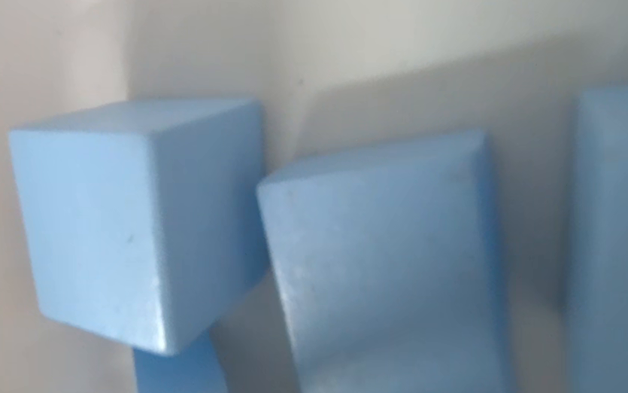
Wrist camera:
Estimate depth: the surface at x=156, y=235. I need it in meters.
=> around 0.062 metres
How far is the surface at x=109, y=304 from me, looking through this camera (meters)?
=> around 0.068 metres
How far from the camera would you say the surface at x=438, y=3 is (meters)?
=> around 0.073 metres
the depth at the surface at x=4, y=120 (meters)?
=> around 0.074 metres
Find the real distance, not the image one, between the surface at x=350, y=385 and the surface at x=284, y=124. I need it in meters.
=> around 0.038 metres
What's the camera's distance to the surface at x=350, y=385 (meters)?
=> around 0.075 metres
